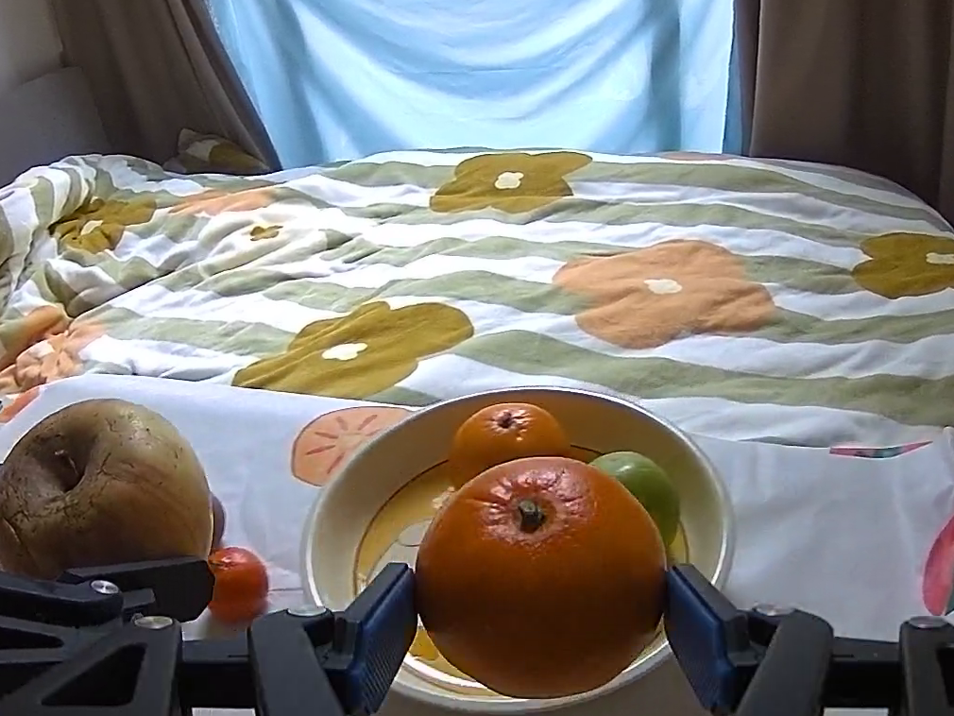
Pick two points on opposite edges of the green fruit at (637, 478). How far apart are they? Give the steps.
Physical size ≈ 4.3 cm
Edges: (613, 452), (678, 522)
Size in the image = √((678 - 613)² + (522 - 452)²) = 96 px
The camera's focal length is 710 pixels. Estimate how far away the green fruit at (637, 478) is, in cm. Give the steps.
Distance = focal length · physical size / size in the image = 710 · 4.3 / 96 = 31.8 cm
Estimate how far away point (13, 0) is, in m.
1.197
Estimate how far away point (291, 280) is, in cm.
104.6
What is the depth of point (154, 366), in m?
0.888
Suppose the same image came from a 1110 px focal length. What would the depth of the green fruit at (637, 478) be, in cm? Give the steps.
Distance = focal length · physical size / size in the image = 1110 · 4.3 / 96 = 49.7 cm
